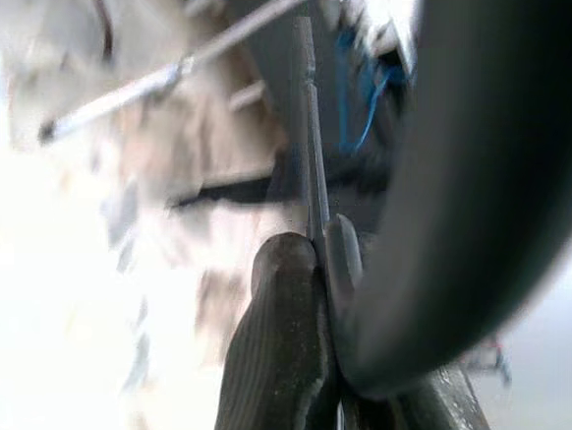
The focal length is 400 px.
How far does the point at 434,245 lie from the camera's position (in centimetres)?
5.9

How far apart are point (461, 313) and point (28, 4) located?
1121mm

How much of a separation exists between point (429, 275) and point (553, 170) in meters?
0.022

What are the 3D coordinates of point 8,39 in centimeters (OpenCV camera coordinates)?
(-57.8, -36.4, 84.3)

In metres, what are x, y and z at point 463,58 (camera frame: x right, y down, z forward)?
(0.024, -0.021, 0.053)

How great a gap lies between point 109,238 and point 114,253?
38 millimetres

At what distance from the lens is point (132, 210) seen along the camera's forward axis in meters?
1.054

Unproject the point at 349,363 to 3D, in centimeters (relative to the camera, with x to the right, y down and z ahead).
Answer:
(1.2, 2.7, 7.2)

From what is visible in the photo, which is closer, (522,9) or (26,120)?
(522,9)

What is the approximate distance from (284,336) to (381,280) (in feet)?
0.065

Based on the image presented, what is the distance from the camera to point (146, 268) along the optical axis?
3.506ft

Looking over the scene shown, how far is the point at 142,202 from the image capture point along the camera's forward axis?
3.571ft

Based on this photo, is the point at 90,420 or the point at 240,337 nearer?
the point at 240,337

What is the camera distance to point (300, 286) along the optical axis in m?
0.074

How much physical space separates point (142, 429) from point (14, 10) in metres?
0.994

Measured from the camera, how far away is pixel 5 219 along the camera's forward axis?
792 millimetres

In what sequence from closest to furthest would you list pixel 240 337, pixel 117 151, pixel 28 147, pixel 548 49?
pixel 548 49 → pixel 240 337 → pixel 28 147 → pixel 117 151

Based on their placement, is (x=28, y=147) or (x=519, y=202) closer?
(x=519, y=202)

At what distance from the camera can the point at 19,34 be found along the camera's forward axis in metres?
0.861

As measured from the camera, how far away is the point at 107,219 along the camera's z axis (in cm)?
98.3

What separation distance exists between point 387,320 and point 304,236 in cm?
3.1

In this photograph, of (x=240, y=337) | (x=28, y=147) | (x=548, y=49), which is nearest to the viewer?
(x=548, y=49)

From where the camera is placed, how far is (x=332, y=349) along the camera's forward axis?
0.241 ft
